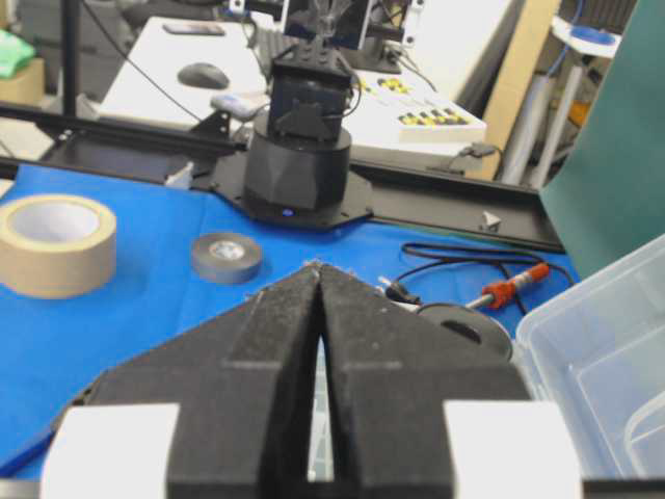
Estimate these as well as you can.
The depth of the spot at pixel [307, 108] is 70.6cm.
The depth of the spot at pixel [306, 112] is 71.0cm.
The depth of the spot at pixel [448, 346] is 10.1cm.
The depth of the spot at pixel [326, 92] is 69.4cm.
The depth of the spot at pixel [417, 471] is 7.6cm.
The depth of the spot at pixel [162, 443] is 7.7cm.
